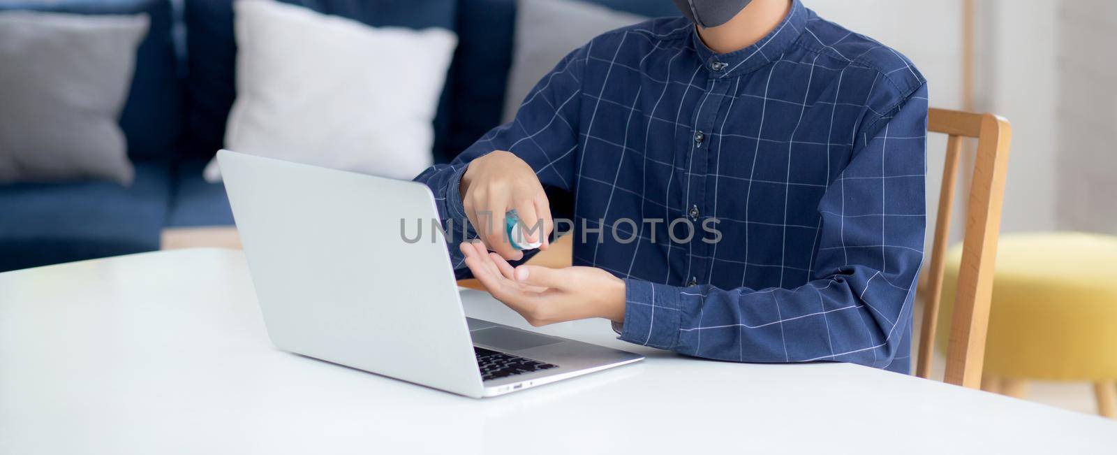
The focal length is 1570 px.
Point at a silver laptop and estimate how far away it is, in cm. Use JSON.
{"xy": [378, 284], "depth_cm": 165.6}
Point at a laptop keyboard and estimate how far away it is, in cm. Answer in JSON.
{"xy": [506, 365], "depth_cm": 173.8}
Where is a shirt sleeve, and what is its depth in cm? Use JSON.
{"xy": [840, 264], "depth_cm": 190.7}
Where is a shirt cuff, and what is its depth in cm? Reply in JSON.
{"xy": [651, 314], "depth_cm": 178.9}
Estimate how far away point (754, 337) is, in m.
1.789
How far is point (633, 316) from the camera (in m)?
1.787
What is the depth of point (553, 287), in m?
1.744
